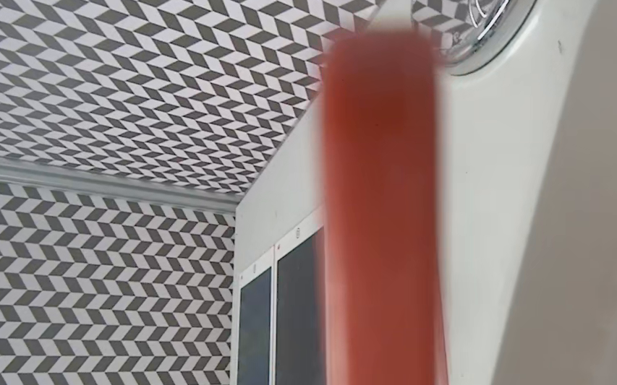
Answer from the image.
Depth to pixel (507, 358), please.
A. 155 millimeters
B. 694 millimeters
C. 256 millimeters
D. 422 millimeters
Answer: C.
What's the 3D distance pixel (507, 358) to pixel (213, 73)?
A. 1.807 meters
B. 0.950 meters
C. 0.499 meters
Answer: C.
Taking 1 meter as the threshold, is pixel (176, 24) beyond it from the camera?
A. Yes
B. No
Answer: B.
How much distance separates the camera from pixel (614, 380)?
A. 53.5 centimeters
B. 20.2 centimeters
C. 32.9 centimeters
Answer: B.
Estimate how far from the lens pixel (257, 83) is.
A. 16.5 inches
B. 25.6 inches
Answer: B.
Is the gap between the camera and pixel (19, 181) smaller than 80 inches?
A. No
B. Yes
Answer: B.
